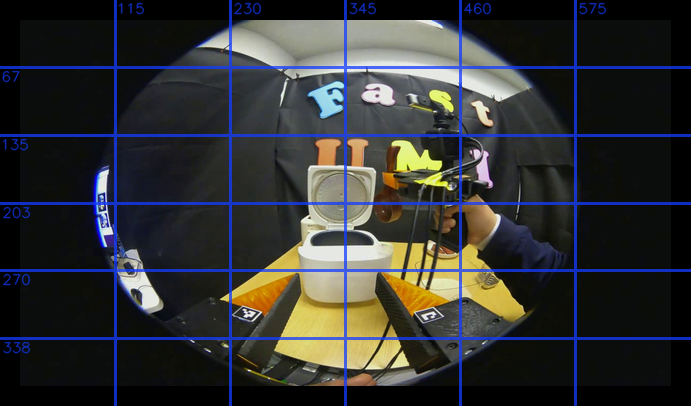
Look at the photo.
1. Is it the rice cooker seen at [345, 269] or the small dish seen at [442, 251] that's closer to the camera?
the rice cooker
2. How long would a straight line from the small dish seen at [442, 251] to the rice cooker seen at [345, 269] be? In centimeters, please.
60.4 centimeters
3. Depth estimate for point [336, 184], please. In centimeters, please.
54.0 centimeters
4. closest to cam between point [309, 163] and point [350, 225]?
point [350, 225]
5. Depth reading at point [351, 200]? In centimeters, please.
56.6 centimeters
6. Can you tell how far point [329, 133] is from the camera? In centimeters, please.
94.2 centimeters
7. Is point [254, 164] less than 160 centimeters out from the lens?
yes
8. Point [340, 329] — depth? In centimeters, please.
25.9 centimeters
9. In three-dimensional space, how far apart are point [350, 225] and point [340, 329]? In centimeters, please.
40.6 centimeters
